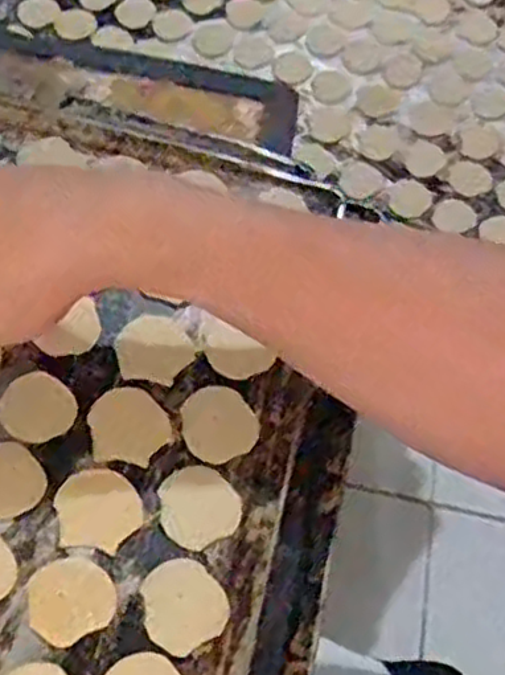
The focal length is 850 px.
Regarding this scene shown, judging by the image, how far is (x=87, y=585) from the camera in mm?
316

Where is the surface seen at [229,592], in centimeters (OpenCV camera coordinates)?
(-0.9, 9.6, 32.1)

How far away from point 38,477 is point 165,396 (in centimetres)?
6.2

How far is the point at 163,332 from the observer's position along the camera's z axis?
1.215 ft

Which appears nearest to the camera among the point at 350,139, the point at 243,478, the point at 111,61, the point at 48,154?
the point at 243,478

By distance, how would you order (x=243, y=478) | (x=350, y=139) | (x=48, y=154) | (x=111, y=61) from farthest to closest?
(x=350, y=139), (x=111, y=61), (x=48, y=154), (x=243, y=478)

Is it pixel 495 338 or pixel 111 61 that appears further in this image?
pixel 111 61

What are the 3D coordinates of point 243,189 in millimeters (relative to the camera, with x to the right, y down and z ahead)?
(-4, -70, 405)

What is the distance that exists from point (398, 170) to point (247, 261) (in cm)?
38.7

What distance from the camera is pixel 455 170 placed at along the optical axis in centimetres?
65.5

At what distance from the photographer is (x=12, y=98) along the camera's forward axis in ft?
1.329

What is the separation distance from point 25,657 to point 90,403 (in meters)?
0.101

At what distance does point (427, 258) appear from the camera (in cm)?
30.7

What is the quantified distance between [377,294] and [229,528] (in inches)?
4.30

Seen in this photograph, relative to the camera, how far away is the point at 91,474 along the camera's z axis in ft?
1.103

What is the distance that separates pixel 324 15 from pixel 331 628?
2.988 feet

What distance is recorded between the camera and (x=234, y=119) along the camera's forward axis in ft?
1.488

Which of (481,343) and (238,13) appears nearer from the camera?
(481,343)

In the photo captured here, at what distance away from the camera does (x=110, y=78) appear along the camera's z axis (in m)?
0.451

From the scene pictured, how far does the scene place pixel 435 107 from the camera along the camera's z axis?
681mm

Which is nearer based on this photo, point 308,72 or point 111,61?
point 111,61

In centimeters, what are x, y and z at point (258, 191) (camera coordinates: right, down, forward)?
(0.2, -6.9, 40.4)

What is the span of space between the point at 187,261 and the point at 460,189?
0.403m
